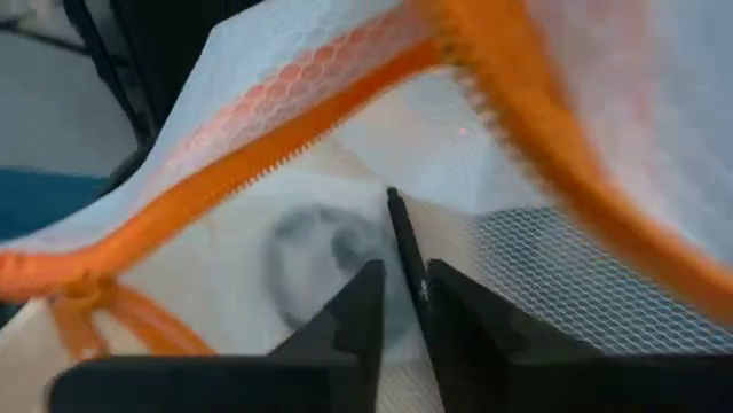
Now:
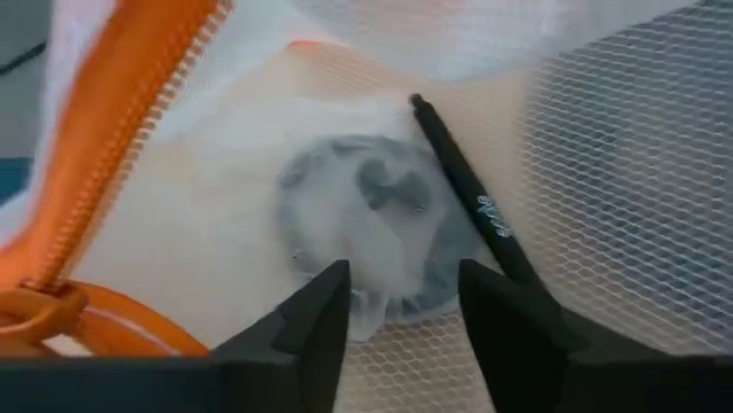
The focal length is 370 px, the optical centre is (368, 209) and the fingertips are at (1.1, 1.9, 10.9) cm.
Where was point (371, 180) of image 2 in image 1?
[344, 245]
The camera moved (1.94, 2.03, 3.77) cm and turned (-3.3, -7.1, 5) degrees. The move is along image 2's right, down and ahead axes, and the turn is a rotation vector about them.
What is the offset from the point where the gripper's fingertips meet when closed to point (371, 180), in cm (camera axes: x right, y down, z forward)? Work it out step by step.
Same point in image 1: (344, 245)
Lens distortion: small
With the camera's turn undone = (344, 245) rotated by (3.3, 7.1, -5) degrees = (392, 224)
Disparity in y = 224 - 180 = 44 px
Pixels from centre = 224 - 209 = 15 px
Depth = (focal length * move down - pixels from centre * move ahead) / disparity = (370 * 2.03 - 15 * 3.77) / 44 = (751.1 - 56.55) / 44 = 694.55 / 44 = 15.8 cm
Right of the camera = (x - centre x) * depth / focal length = (371 - 368) * 15.8 / 370 = 0.1 cm
Down from the camera = (y - centre y) * depth / focal length = (180 - 209) * 15.8 / 370 = -1.2 cm
Offset = (right, down, depth) - fingertips = (0.1, -1.2, 15.8) - (1.1, 1.9, 10.9) = (-1.0, -3.1, 4.9) cm
Is that point where the fingertips would close? no
